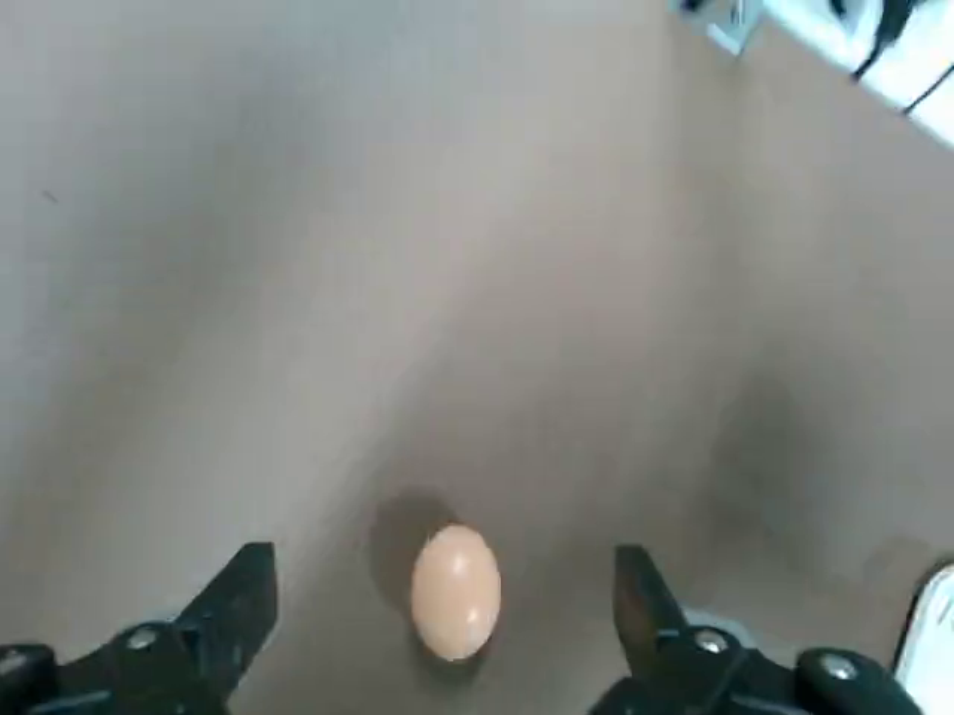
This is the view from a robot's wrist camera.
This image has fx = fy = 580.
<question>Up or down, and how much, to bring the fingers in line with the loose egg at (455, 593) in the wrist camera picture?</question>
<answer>down by 59 mm</answer>
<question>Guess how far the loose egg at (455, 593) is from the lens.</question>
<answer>249 mm</answer>
